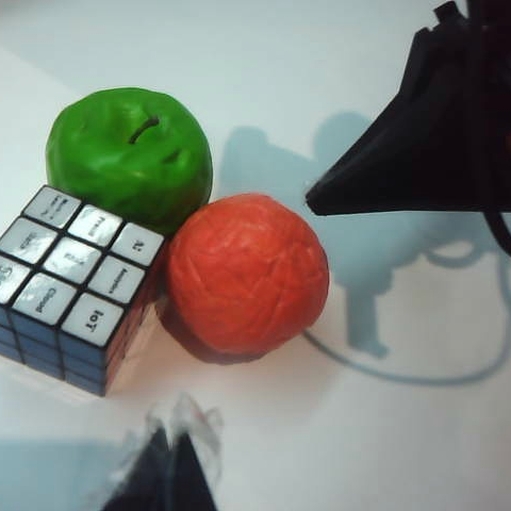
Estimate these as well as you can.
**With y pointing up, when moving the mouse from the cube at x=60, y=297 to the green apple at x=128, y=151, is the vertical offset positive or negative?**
positive

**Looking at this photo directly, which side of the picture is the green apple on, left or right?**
left

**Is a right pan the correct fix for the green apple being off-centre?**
no

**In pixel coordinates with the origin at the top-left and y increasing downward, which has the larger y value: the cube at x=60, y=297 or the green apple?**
the cube

